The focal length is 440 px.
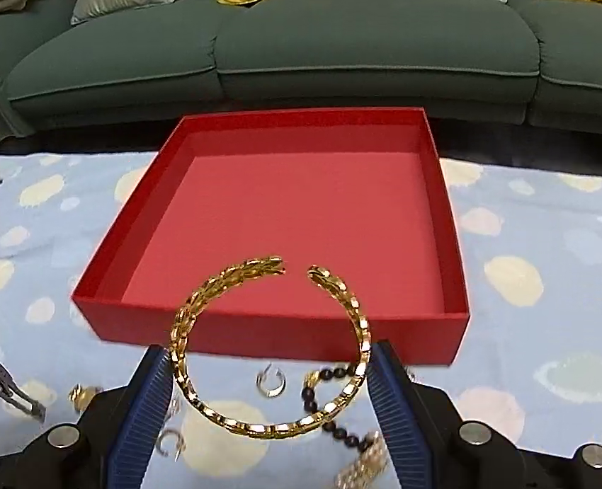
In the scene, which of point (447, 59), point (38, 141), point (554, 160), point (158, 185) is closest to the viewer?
point (158, 185)

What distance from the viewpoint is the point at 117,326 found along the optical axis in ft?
0.858

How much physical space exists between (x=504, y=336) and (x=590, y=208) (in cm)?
17.5

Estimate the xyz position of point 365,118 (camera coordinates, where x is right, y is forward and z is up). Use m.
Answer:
(0.062, 0.394, 0.117)

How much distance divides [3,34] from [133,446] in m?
1.431

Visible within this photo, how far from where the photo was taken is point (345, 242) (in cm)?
33.4

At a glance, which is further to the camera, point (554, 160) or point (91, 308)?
point (554, 160)

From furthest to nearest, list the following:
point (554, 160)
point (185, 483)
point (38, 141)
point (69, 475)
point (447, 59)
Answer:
point (38, 141) → point (554, 160) → point (447, 59) → point (185, 483) → point (69, 475)

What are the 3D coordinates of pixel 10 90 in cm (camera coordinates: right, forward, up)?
(-85.0, 102.3, 45.6)

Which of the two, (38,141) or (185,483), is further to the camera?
(38,141)

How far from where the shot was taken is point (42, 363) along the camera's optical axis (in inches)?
10.65

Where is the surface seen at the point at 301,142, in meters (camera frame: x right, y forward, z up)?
(0.001, 0.421, 0.100)

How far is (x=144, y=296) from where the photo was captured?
1.021ft

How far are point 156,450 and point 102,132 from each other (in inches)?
55.77

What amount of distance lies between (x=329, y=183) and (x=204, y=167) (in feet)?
0.433

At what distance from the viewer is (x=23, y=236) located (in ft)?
1.256

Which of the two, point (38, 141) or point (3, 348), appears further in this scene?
point (38, 141)

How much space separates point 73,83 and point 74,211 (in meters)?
0.769

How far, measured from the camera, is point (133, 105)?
99.6 centimetres

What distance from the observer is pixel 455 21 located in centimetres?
79.1

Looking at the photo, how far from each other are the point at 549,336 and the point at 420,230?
0.131 m

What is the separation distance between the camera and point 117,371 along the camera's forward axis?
0.264 metres

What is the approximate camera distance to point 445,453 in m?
0.075
